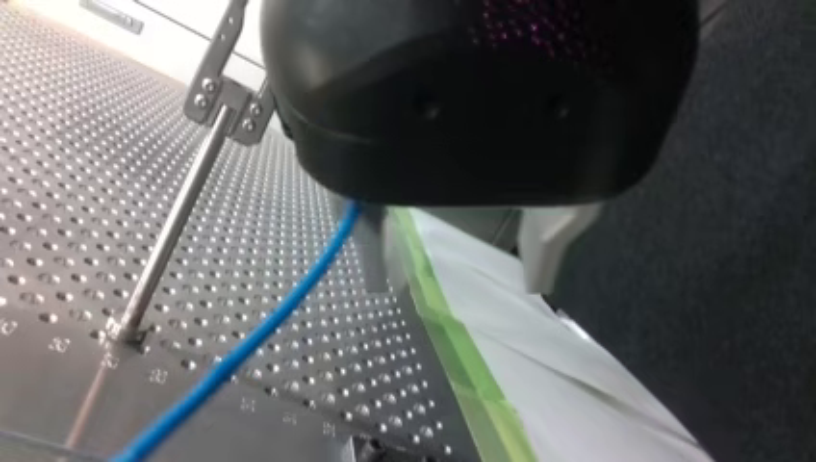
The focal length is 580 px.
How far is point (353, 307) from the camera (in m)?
0.421
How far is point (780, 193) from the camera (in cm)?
69.1
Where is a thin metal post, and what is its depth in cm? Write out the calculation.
Location: (126, 328)
Opposite edges: (119, 338), (232, 110)
Span in the image = √((232 − 119)² + (338 − 110)²) = 254 px
Real span ≈ 11.3 cm
Distance from the camera = focal length × real span / span in the image = 580 × 11.3 / 254 = 25.8 cm
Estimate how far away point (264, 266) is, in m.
0.406
